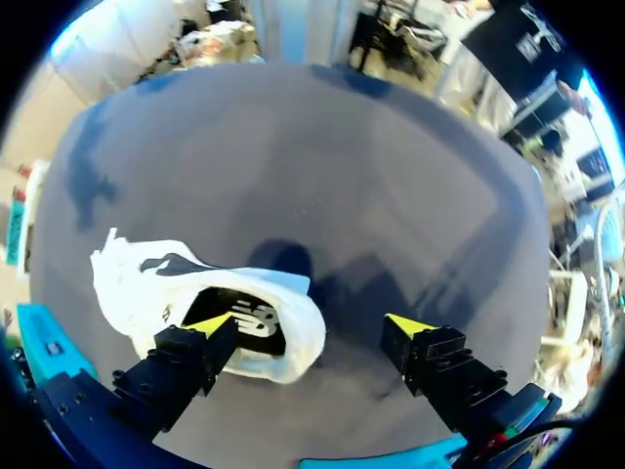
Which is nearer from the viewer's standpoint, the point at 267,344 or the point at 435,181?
the point at 267,344

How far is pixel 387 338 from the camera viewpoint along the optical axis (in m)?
0.094

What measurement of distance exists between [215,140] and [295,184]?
0.135 meters

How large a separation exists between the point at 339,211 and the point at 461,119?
0.353 m

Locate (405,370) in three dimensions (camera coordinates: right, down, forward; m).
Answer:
(0.043, 0.060, 0.073)

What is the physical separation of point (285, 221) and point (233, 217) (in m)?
0.060

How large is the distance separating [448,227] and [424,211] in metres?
0.046

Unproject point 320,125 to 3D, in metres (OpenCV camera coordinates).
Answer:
(0.014, -0.155, 0.252)

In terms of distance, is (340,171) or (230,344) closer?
(230,344)

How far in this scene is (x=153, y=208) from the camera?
220 mm

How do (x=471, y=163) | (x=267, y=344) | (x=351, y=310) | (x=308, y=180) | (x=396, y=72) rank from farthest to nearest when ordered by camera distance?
(x=396, y=72), (x=471, y=163), (x=308, y=180), (x=351, y=310), (x=267, y=344)

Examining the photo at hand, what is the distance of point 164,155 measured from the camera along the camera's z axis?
0.233 meters

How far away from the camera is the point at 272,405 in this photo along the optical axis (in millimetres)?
189

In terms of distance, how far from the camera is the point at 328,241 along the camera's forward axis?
22.6cm

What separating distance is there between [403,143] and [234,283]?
11.13 inches

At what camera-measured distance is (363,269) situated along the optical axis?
8.79 inches

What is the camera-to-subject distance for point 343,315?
0.700ft

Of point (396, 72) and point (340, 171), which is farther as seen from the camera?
point (396, 72)

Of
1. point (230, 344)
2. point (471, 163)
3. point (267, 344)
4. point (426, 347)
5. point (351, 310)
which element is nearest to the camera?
point (426, 347)

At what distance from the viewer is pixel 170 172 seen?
0.230 metres

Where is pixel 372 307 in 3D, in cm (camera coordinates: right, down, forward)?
(6.9, 7.6, 21.6)

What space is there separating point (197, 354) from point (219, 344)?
0.020 metres

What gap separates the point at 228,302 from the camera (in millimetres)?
179
